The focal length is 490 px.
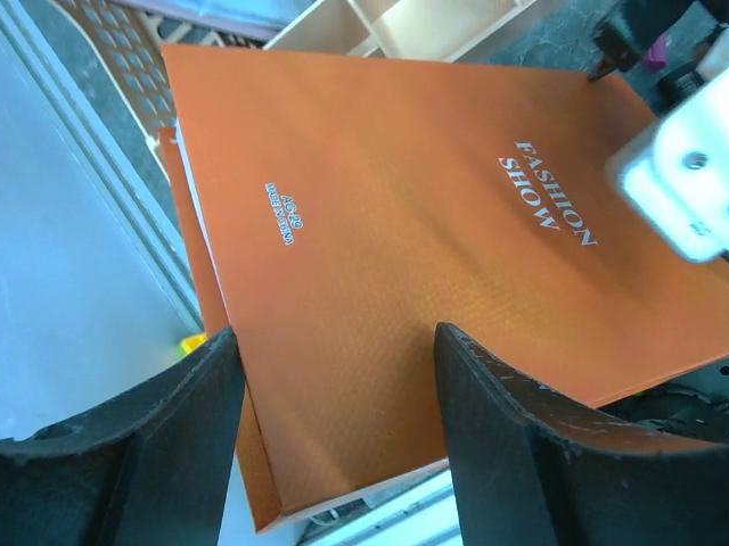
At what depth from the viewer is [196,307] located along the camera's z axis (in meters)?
0.48

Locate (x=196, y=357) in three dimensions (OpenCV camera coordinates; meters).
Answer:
(-0.039, 0.020, 0.112)

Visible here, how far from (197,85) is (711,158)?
6.54 inches

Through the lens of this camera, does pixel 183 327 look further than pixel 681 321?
Yes

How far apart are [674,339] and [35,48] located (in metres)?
0.60

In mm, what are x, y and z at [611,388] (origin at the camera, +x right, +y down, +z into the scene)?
(82, 39, 166)

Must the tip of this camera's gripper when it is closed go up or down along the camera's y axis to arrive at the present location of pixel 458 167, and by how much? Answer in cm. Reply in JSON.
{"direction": "up", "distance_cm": 6.2}

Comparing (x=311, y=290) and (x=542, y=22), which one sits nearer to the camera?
(x=311, y=290)

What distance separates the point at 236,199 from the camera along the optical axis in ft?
0.51

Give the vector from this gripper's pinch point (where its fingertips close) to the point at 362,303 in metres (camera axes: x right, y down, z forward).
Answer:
(0.006, -0.010, 0.004)

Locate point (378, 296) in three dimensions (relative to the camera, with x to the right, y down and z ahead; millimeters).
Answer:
(4, 7, 157)

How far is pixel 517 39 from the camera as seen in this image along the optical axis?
34.0cm

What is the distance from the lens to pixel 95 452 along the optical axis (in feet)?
0.20

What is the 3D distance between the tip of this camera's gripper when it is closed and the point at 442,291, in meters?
0.04

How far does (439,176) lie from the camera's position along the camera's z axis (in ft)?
0.64

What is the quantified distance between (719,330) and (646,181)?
0.09 meters

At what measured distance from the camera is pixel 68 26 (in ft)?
1.48

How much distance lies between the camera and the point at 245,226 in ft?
0.50

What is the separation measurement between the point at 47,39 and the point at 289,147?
45.5cm

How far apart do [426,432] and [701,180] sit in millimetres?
108

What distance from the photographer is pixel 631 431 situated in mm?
74

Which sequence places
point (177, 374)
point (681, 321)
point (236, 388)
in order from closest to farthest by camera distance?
point (177, 374) < point (236, 388) < point (681, 321)

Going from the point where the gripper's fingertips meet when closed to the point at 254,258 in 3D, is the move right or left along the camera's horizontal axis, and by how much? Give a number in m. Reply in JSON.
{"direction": "left", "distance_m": 0.026}

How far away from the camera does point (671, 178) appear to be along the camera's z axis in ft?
0.48

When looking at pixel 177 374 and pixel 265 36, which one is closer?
pixel 177 374

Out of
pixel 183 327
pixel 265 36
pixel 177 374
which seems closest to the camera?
pixel 177 374
